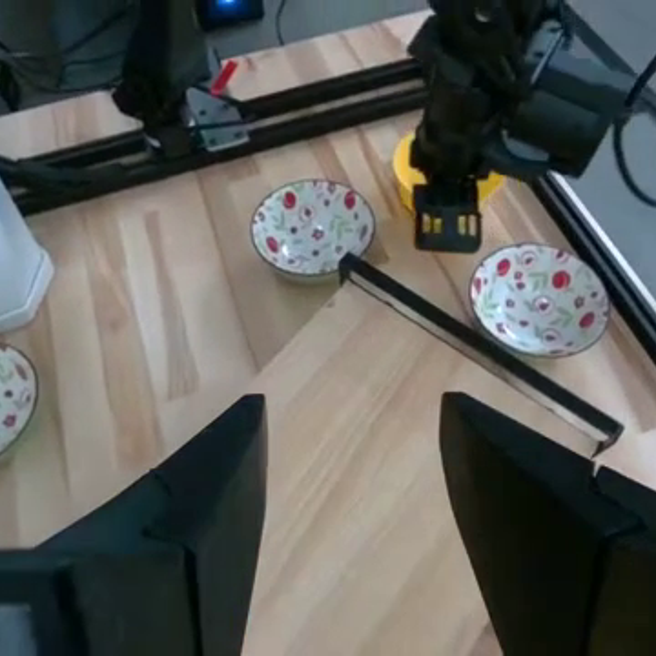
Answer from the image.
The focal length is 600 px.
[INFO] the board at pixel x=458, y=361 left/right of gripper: Right.
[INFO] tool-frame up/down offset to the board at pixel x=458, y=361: Down by 10.5 cm.
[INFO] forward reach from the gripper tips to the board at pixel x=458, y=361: 26.8 cm.
